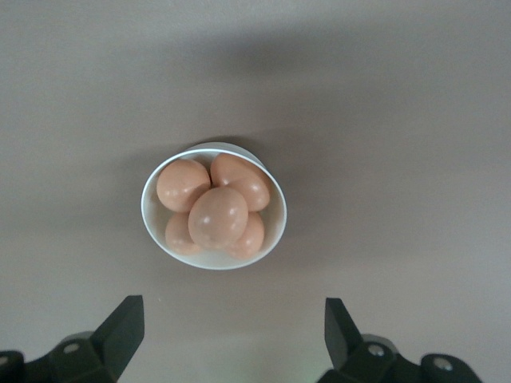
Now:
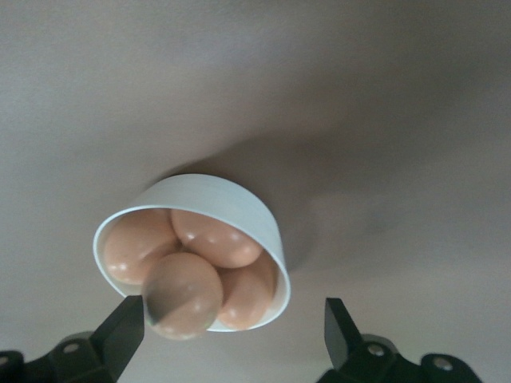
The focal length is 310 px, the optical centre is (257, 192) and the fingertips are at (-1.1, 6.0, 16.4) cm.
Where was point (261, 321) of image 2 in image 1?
[251, 258]
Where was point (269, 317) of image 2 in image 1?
[256, 256]
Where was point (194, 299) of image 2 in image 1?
[234, 218]
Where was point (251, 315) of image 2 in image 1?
[248, 251]
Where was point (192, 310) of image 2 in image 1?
[230, 226]
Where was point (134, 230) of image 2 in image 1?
[183, 170]
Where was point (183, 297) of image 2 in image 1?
[226, 214]
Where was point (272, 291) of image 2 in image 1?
[265, 236]
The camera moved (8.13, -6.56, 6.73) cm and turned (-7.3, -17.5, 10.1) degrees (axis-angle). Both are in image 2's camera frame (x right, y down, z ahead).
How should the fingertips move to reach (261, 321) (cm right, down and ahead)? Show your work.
Match in image 1: (251, 258)
Lens distortion: small
Without the rotation = (251, 258) rotated by (7.3, 17.5, -10.1) degrees = (356, 211)
Parallax in y = 211 - 321 = -110 px
Pixels from centre = 211 - 192 = 19 px
Depth = (focal length * move down - pixels from centre * move ahead) / parallax = (310 * (-6.56) - 19 * 6.73) / (-110) = (-2033.6 - 127.87) / (-110) = -2161.47 / (-110) = 19.6 cm
Right of the camera = (x - centre x) * depth / focal length = (261 - 257) * 19.6 / 310 = 0.3 cm
Down from the camera = (y - centre y) * depth / focal length = (321 - 192) * 19.6 / 310 = 8.2 cm
From the fingertips = (right, down, depth) - fingertips = (0.3, 8.2, 19.6) - (-1.1, 6.0, 16.4) = (1.4, 2.2, 3.2) cm
Between the fingers? no
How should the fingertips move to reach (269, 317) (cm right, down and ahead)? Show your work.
Match in image 1: (256, 256)
Lens distortion: small
Without the rotation = (256, 256) rotated by (7.3, 17.5, -10.1) degrees = (361, 208)
Parallax in y = 208 - 317 = -109 px
Pixels from centre = 208 - 192 = 16 px
Depth = (focal length * move down - pixels from centre * move ahead) / parallax = (310 * (-6.56) - 16 * 6.73) / (-109) = (-2033.6 - 107.68) / (-109) = -2141.28 / (-109) = 19.6 cm
Right of the camera = (x - centre x) * depth / focal length = (269 - 257) * 19.6 / 310 = 0.8 cm
Down from the camera = (y - centre y) * depth / focal length = (317 - 192) * 19.6 / 310 = 7.9 cm
From the fingertips = (right, down, depth) - fingertips = (0.8, 7.9, 19.6) - (-1.1, 6.0, 16.4) = (1.9, 1.9, 3.2) cm
Between the fingers? no
